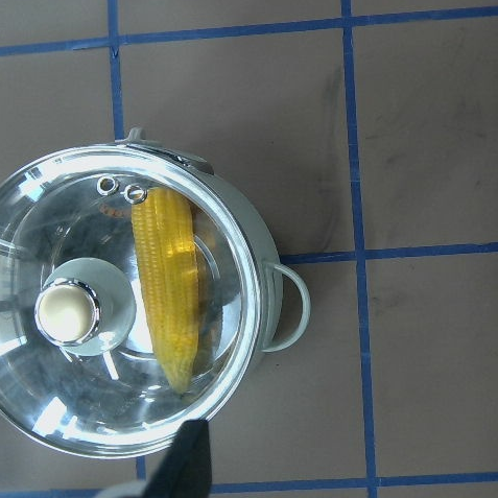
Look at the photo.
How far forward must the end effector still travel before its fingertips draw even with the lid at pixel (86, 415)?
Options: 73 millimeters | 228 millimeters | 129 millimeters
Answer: 228 millimeters
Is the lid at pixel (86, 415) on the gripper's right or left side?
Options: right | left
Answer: left
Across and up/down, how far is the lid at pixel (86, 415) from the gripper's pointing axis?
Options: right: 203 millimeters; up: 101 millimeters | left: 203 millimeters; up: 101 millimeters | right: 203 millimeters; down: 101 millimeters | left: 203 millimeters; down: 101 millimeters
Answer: left: 203 millimeters; down: 101 millimeters
